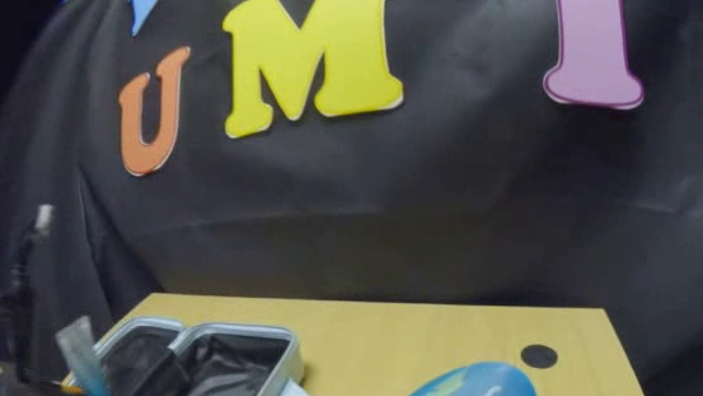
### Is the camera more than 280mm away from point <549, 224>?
yep

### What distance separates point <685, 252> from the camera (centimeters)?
58.3cm

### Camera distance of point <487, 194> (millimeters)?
663mm

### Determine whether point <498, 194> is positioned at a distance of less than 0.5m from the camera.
nope

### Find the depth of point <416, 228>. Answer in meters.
0.713m

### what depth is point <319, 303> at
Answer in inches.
31.3in

